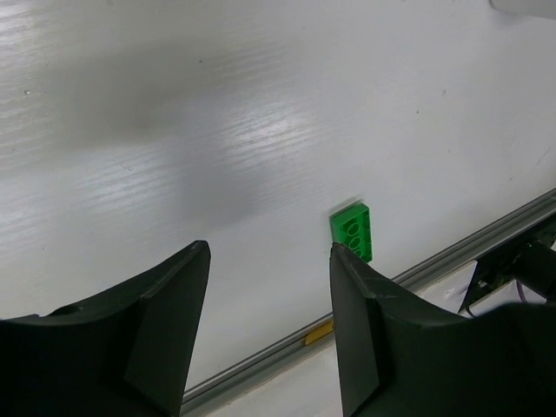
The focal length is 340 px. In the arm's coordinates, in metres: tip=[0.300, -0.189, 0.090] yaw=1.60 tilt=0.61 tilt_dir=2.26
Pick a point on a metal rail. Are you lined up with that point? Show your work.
Metal rail: at (221, 388)
Going straight down, the gripper lands at: (207, 183)
Offset right in the picture ≈ -0.006 m, ignoring height (the point only appears right of the landing spot because of the viewpoint)
Offset up in the picture ≈ -0.217 m
Picture right, in the arm's axes = (cos(yaw), sin(yaw)) = (cos(1.60), sin(1.60)) = (-0.029, 1.000)
Picture up, in the arm's axes = (-sin(yaw), cos(yaw)) = (-1.000, -0.029)
Move = offset right * picture right + offset up * picture up = -0.006 * (-0.029, 1.000) + (-0.217) * (-1.000, -0.029) = (0.217, 0.000) m
Target = tip + move = (0.300, -0.189) + (0.217, 0.000) = (0.517, -0.189) m
Length of the move = sqrt(0.217^2 + 0.000^2) = 0.217 m
Lined up (within 0.02 m)? 0.217 >= 0.02, so no
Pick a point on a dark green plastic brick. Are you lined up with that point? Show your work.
Dark green plastic brick: at (350, 223)
Going straight down, the gripper lands at: (207, 183)
Offset right in the picture ≈ 0.112 m
Offset up in the picture ≈ -0.058 m
Picture right, in the arm's axes = (cos(yaw), sin(yaw)) = (cos(1.60), sin(1.60)) = (-0.029, 1.000)
Picture up, in the arm's axes = (-sin(yaw), cos(yaw)) = (-1.000, -0.029)
Move = offset right * picture right + offset up * picture up = 0.112 * (-0.029, 1.000) + (-0.058) * (-1.000, -0.029) = (0.055, 0.114) m
Target = tip + move = (0.300, -0.189) + (0.055, 0.114) = (0.355, -0.075) m
Length of the move = sqrt(0.055^2 + 0.114^2) = 0.127 m
Lined up (within 0.02 m)? 0.127 >= 0.02, so no
